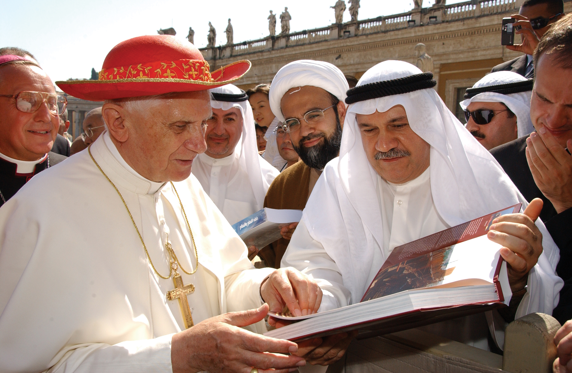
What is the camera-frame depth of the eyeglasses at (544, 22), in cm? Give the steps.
Edges: (529, 21), (562, 13)
Actual span across the line of sight ≈ 12.1 cm
Span in pixels = √((562 − 529)² + (21 − 13)²) = 34 px
Focal length ≈ 520 px
Distance from the camera = focal length × actual span ÷ span in pixels = 520 × 12.1 ÷ 34 = 185.1 cm
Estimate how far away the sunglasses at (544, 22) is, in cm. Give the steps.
Edges: (529, 20), (562, 13)
Actual span across the line of sight ≈ 12.2 cm
Span in pixels = √((562 − 529)² + (20 − 13)²) = 34 px
Distance from the camera = focal length × actual span ÷ span in pixels = 520 × 12.2 ÷ 34 = 186.6 cm
